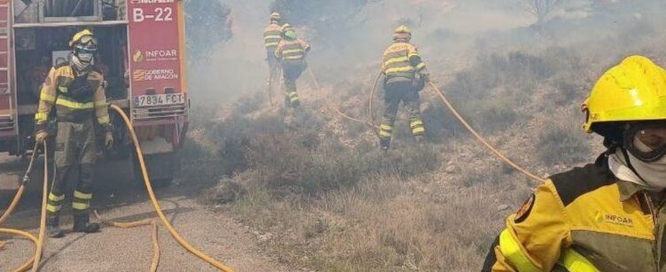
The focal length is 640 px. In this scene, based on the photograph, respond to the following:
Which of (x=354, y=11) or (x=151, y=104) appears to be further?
(x=354, y=11)

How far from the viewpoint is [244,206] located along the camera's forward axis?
7626mm

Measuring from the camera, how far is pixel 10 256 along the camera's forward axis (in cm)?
621

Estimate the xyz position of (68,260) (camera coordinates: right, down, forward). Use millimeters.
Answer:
(-2520, 1183, 5999)

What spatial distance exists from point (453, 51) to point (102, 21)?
1597 centimetres

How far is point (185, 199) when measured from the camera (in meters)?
8.59

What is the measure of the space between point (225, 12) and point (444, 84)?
14.8 m

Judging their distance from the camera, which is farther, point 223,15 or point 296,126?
point 223,15

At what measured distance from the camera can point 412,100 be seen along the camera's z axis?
1085 centimetres

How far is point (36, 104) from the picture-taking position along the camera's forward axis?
856 centimetres

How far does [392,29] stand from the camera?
35.7m

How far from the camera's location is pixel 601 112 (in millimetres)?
2130

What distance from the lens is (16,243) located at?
6719 mm

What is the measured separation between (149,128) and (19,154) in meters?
1.75

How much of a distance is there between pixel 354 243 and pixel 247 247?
1.11 m

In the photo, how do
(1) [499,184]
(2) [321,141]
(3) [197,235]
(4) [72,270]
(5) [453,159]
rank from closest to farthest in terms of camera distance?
(4) [72,270] → (3) [197,235] → (1) [499,184] → (5) [453,159] → (2) [321,141]

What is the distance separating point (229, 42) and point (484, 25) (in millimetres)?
18004

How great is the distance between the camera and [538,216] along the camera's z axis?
2141 mm

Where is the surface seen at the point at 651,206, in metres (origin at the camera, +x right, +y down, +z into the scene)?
(1.00, 0.22, 2.07)

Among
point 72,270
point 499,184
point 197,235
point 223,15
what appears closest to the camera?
point 72,270

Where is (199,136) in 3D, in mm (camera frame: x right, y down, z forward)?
(-2944, 20, 14014)

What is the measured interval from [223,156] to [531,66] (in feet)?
24.2

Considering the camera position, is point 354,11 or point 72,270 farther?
point 354,11
